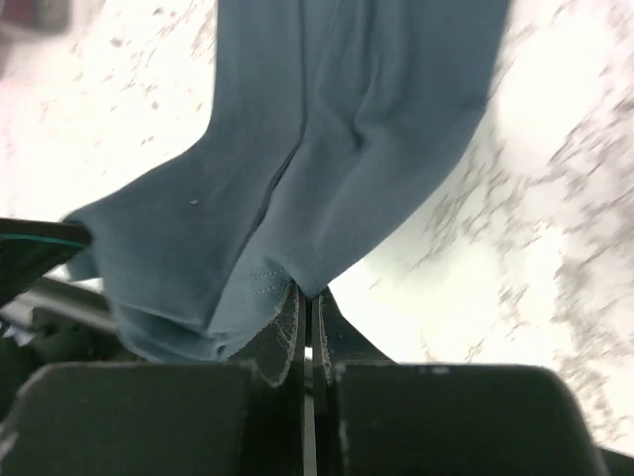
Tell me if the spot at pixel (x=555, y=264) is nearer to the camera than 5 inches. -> No.
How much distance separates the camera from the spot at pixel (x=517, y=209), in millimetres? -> 273
